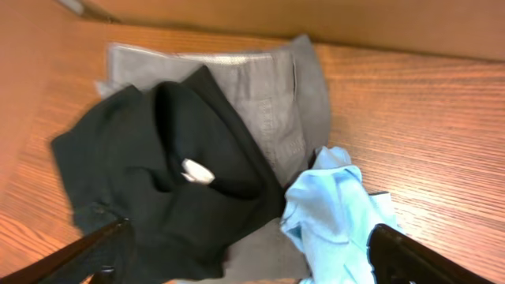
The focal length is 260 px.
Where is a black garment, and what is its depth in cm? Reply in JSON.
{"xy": [121, 152], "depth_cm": 23.4}
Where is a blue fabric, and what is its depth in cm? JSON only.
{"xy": [332, 216], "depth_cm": 22.1}
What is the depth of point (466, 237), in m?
0.254
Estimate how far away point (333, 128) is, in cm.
31.1
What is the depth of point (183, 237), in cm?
24.0
